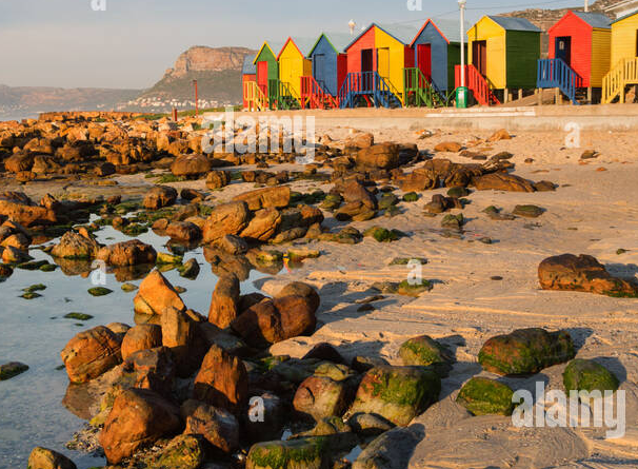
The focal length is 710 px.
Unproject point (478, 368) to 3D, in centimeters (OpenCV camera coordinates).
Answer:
(168, 141, 789)

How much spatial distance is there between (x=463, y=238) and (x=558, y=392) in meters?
6.77

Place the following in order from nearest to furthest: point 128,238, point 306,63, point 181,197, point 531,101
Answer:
point 128,238 < point 181,197 < point 531,101 < point 306,63

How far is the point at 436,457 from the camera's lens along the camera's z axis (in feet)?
20.3

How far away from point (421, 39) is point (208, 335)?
31.8 meters

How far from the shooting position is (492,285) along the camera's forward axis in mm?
10596

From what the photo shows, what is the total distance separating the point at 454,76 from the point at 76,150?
62.9ft

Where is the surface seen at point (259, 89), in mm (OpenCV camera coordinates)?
(-3922, -9498, 45624)

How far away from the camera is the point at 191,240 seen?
50.5 feet

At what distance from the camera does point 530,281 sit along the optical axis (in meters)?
10.5

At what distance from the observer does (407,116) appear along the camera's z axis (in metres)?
31.7

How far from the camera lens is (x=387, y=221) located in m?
15.4

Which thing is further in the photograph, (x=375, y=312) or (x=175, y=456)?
(x=375, y=312)

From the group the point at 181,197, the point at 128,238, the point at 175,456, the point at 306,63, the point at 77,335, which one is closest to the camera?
the point at 175,456

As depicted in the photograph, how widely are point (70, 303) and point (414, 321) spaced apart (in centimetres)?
562

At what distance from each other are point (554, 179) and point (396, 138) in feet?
32.4

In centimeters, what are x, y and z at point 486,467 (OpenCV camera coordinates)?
(130, 182, 589)

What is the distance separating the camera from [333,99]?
41.2m

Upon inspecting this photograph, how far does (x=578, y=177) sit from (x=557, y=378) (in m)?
12.0

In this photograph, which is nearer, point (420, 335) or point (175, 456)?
point (175, 456)

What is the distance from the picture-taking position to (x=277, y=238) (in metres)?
14.5

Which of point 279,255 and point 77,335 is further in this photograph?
point 279,255

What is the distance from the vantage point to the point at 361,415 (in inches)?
275
